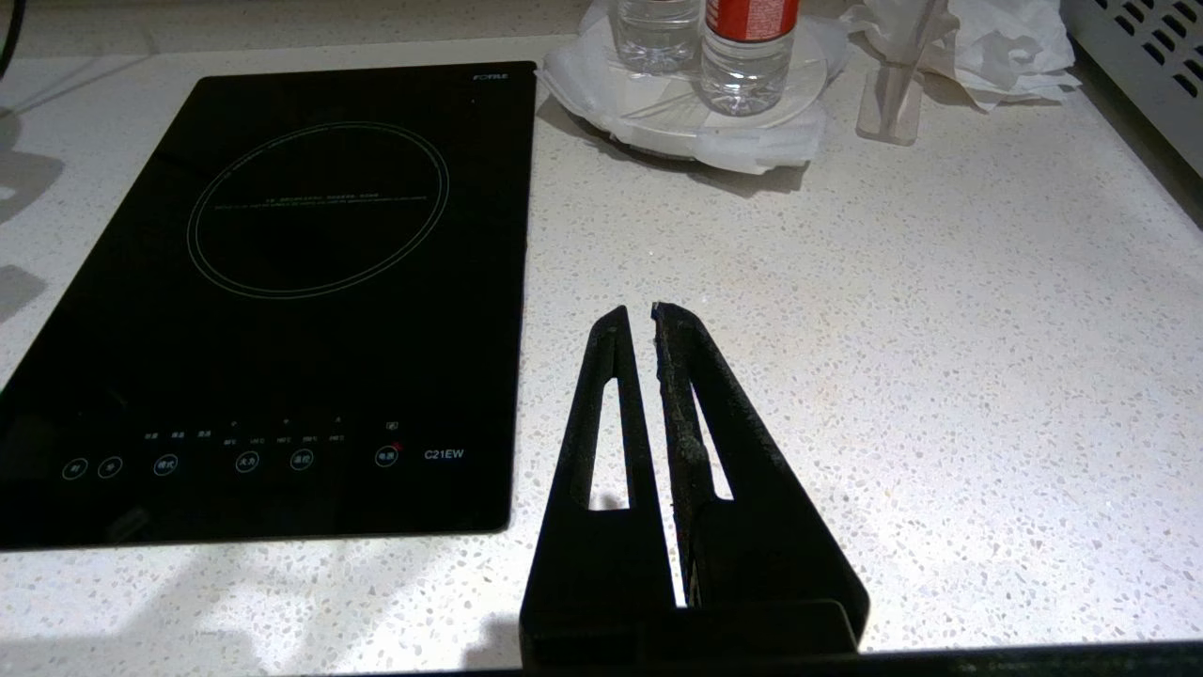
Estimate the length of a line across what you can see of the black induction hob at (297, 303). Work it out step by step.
Physical size ~ 31.2 cm
Edges: (52, 313), (522, 295)
Apparent size = sqrt((522 - 52)**2 + (313 - 295)**2) = 470 px
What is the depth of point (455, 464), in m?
0.329
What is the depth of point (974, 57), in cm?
48.6
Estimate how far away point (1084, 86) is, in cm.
51.5
